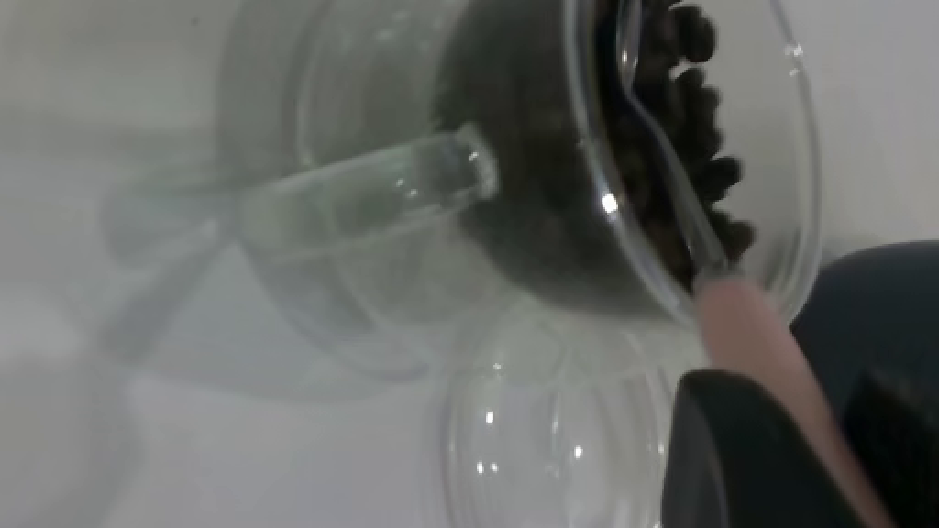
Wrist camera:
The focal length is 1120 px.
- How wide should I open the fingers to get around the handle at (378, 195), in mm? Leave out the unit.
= 13
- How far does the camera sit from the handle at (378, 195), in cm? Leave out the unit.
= 17.5
